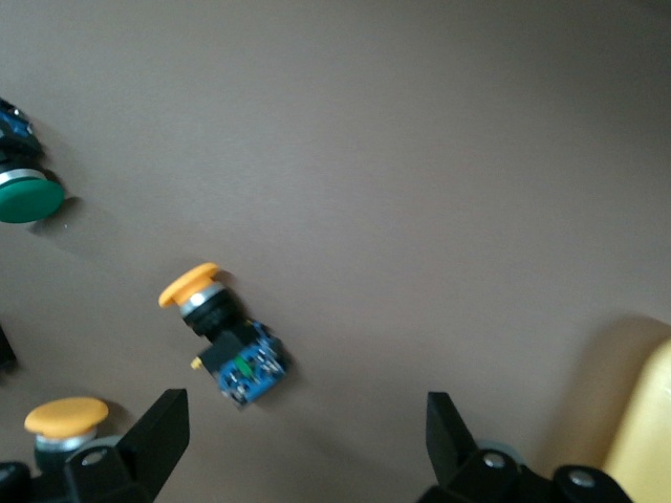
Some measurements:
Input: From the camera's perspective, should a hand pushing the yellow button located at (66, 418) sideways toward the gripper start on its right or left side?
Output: left
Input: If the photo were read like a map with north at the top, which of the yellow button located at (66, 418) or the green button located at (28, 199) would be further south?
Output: the yellow button
